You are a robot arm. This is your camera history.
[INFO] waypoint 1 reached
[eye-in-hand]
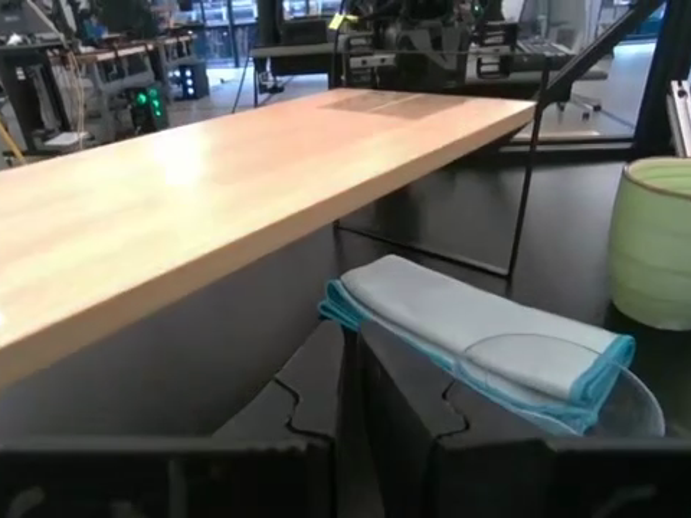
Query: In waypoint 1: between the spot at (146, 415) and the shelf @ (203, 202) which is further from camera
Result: the spot at (146, 415)
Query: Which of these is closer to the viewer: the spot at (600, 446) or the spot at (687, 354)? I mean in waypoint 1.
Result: the spot at (600, 446)
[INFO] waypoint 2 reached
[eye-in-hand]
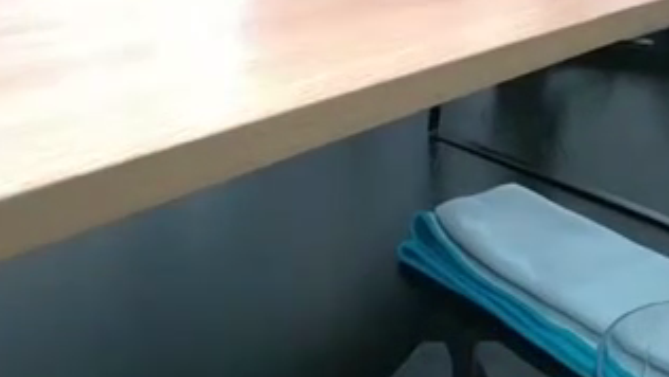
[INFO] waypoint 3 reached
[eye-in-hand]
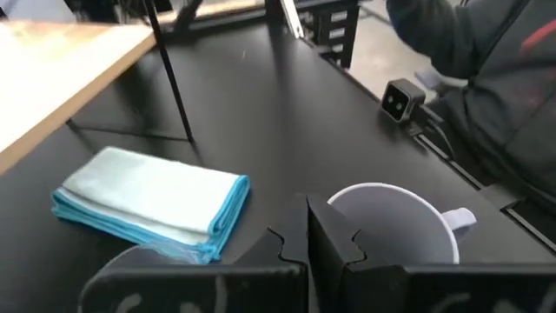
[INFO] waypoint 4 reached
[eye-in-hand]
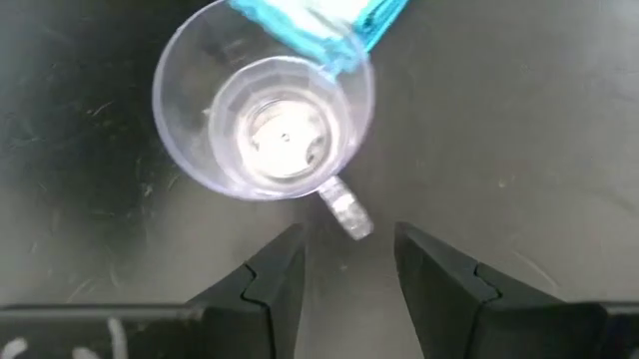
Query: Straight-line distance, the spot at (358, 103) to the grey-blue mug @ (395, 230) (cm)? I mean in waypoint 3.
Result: 25.8 centimeters
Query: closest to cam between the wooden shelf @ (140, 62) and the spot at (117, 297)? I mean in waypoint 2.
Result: the wooden shelf @ (140, 62)
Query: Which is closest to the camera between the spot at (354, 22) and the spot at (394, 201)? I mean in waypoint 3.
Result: the spot at (394, 201)
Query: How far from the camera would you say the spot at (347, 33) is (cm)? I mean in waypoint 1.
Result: 48.4 centimeters
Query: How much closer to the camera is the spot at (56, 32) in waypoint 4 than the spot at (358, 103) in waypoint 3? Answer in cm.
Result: 23.4 centimeters
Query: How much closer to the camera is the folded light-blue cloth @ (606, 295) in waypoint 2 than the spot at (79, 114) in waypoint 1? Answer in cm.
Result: 357.2 centimeters
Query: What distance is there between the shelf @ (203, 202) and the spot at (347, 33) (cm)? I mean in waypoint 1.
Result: 35.6 centimeters
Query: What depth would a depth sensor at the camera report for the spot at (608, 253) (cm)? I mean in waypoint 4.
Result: 18.5 centimeters
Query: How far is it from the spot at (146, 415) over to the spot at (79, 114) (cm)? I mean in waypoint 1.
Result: 442.9 centimeters
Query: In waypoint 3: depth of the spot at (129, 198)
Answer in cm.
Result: 30.4 centimeters
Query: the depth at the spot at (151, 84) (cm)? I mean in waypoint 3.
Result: 49.5 centimeters
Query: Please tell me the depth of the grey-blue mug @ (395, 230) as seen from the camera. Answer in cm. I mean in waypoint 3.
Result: 21.7 centimeters
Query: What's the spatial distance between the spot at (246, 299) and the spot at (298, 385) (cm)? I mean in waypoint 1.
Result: 34.4 centimeters
